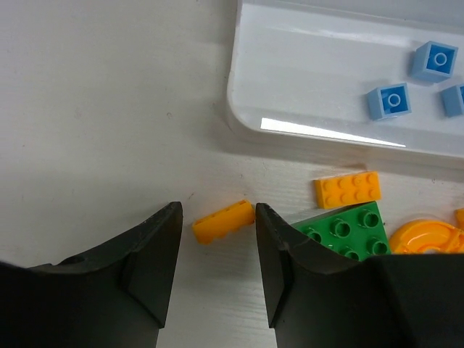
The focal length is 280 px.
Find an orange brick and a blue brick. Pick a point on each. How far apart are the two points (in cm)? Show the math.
Orange brick: at (349, 190), depth: about 15.0 cm
Blue brick: at (433, 58), depth: about 14.5 cm
Gap in the image plane: about 8.1 cm
Depth gap = 15.0 - 14.5 = 0.5 cm
Distance = sqrt(gap in the image plane^2 + depth gap^2) = sqrt(8.1^2 + 0.5^2) = 8.1 cm
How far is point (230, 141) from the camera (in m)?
0.15
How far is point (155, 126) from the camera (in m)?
0.15
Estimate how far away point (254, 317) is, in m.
0.16
